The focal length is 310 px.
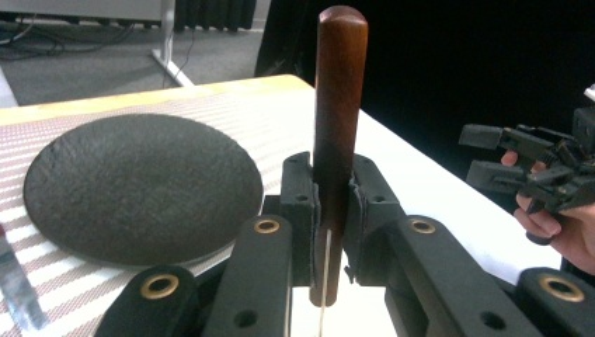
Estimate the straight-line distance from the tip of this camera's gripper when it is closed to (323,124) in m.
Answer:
0.04

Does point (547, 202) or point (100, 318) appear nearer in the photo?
point (100, 318)

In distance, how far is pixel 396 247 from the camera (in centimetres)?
7.0

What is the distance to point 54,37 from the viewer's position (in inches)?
63.39

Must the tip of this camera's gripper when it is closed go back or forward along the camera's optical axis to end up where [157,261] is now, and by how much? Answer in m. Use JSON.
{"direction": "forward", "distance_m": 0.125}

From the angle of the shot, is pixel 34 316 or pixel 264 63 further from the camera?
pixel 264 63

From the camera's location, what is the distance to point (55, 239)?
225 mm

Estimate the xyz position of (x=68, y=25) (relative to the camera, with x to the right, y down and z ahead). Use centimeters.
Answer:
(-131.9, -82.2, 173.7)

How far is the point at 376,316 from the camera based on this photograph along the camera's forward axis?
0.28 metres

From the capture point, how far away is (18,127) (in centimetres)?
33.8

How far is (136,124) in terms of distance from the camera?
352mm

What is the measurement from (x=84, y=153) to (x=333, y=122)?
0.31m

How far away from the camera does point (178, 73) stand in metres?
1.69

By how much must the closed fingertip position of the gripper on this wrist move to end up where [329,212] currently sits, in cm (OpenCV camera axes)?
(0.0, 0.6, -1.8)

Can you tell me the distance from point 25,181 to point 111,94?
4.521 ft

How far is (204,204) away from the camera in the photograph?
1.020ft

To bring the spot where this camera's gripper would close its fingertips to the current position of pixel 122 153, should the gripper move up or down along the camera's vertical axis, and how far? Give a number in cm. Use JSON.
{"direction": "up", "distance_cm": 2.4}

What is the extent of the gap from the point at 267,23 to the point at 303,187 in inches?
60.42

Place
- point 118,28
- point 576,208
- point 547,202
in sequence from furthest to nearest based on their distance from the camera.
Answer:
point 118,28 > point 576,208 > point 547,202

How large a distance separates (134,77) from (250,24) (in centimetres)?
131.5

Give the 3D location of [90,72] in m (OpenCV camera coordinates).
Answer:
(-1.020, -0.477, 1.489)

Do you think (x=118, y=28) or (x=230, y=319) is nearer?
(x=230, y=319)

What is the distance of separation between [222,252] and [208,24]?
2.39m

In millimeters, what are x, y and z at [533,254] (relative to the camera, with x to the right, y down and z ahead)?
(346, 126, 443)

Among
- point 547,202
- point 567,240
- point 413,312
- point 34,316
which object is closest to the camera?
point 413,312

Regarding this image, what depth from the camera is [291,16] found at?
1.39 metres

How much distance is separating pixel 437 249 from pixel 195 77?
1.90 metres
